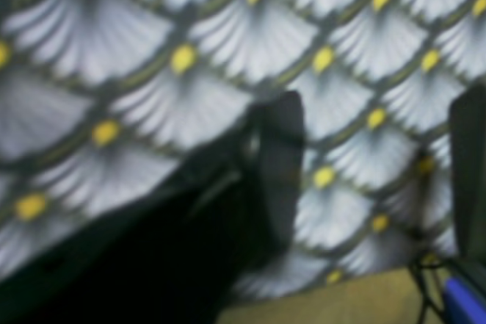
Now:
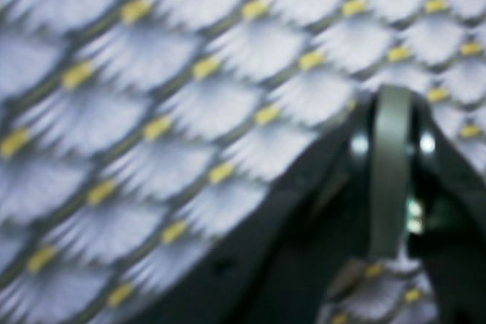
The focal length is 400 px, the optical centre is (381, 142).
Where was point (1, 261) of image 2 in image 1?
[143, 44]
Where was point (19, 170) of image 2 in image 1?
out of view
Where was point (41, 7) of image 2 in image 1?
out of view
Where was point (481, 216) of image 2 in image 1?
on the gripper
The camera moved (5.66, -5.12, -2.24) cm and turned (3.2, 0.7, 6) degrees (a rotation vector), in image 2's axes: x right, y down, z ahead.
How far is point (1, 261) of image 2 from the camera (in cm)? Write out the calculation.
Same point in image 1: (143, 44)
Lens distortion: too large to triangulate
Depth by eye ≈ 12.6 cm
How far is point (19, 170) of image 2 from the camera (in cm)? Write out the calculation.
Same point in image 1: out of view, so can't triangulate
Depth by eye ≈ 12.4 cm
